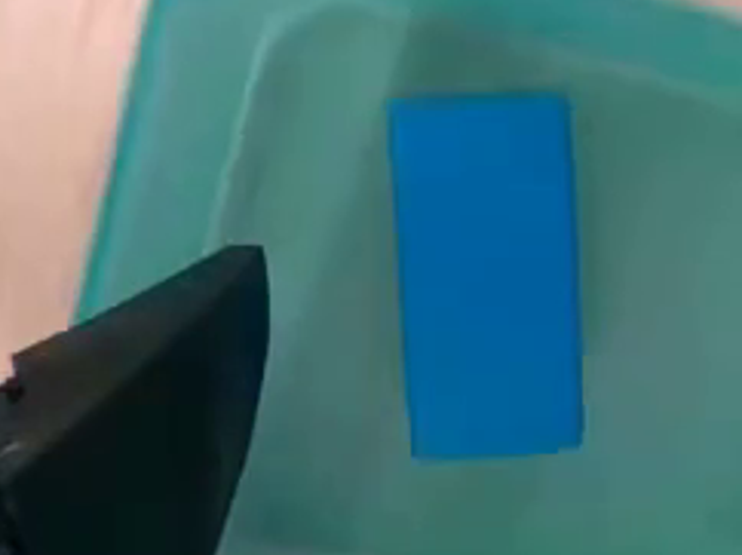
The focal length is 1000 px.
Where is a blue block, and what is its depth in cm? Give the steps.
Position in the image: (482, 173)
Endpoints: (477, 95), (498, 456)
Size in pixels = sqrt((498 - 477)^2 + (456 - 95)^2) = 362 px
Real size: about 6.1 cm
Depth = focal length * real size / size in pixels = 1000 * 6.1 / 362 = 16.9 cm
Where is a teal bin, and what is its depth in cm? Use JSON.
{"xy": [700, 547], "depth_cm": 21.0}
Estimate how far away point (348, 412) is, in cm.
20.1
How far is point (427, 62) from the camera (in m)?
0.197
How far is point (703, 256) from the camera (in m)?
0.205
